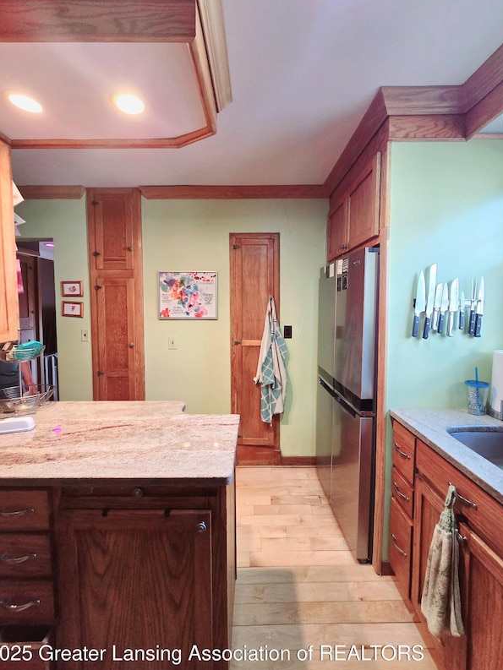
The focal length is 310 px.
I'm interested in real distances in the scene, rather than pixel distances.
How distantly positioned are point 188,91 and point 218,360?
78.7 inches

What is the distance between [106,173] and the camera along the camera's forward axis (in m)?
2.34

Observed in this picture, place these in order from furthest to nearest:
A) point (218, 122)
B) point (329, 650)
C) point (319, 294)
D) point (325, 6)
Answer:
point (319, 294), point (218, 122), point (329, 650), point (325, 6)

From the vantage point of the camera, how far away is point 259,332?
2.76 meters

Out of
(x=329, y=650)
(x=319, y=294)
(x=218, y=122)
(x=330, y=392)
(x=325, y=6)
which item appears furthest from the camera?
(x=319, y=294)

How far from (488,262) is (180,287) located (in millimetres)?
2184

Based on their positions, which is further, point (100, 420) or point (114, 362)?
point (114, 362)

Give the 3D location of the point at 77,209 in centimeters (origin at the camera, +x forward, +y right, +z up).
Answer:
(266, -151, 109)

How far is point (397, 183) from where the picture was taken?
4.99 feet

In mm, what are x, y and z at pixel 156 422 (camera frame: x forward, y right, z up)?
(1437, -435, -399)

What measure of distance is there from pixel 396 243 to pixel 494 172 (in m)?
0.59

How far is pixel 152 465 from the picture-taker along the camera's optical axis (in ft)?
3.44

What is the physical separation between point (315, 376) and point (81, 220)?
2.47 meters

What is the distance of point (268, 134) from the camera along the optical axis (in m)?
1.77

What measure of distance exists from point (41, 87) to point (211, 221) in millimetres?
1576

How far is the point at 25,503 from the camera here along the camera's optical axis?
1034 mm

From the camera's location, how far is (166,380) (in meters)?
2.80

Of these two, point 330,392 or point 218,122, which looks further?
point 330,392

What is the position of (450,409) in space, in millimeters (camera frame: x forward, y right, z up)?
(1610, 1045, -388)

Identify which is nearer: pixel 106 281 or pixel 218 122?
pixel 218 122

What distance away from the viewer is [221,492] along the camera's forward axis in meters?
1.02

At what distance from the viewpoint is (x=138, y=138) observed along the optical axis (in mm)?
1554

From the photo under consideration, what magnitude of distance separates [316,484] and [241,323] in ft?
4.87
